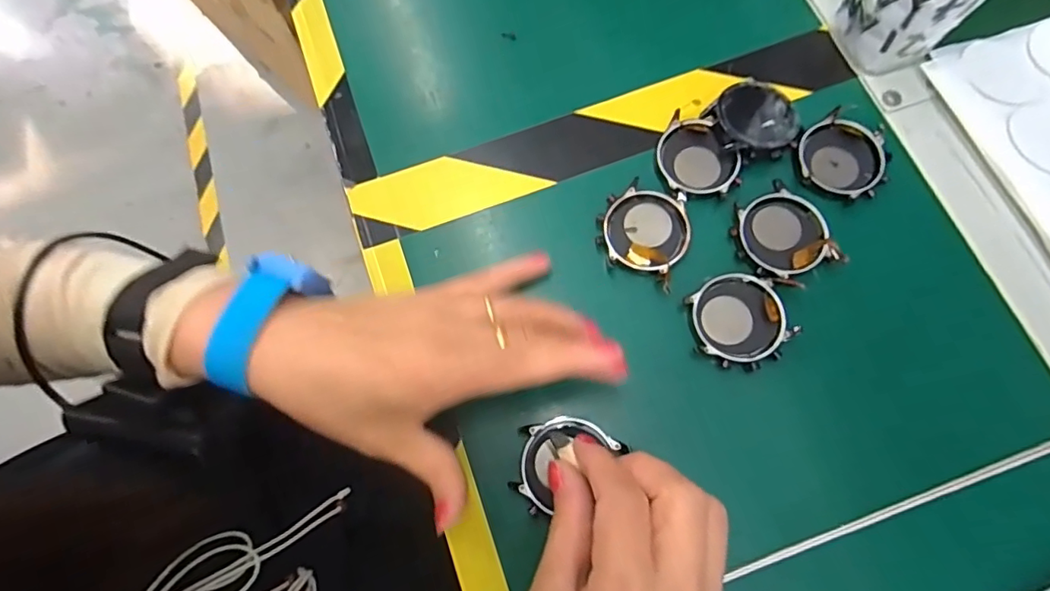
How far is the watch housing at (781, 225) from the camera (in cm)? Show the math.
Edges: (735, 205), (847, 260)
Real span ≈ 6.5 cm
Span in the image = sqrt((847 - 735)^2 + (260 - 205)^2) = 125 px
Focal length ≈ 540 px
Depth = focal length * real span / span in the image = 540 * 6.5 / 125 = 28.1 cm
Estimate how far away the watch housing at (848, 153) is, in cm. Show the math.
Edges: (803, 133), (883, 181)
Real span ≈ 5.1 cm
Span in the image = sqrt((883 - 803)^2 + (181 - 133)^2) = 93 px
Depth = focal length * real span / span in the image = 540 * 5.1 / 93 = 29.6 cm
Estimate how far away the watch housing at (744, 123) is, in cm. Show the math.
Edges: (723, 90), (784, 150)
Real span ≈ 4.7 cm
Span in the image = sqrt((784 - 723)^2 + (150 - 90)^2) = 86 px
Depth = focal length * real span / span in the image = 540 * 4.7 / 86 = 29.5 cm
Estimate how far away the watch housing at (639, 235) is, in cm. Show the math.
Edges: (605, 212), (687, 251)
Real span ≈ 4.7 cm
Span in the image = sqrt((687 - 605)^2 + (251 - 212)^2) = 91 px
Depth = focal length * real span / span in the image = 540 * 4.7 / 91 = 27.9 cm
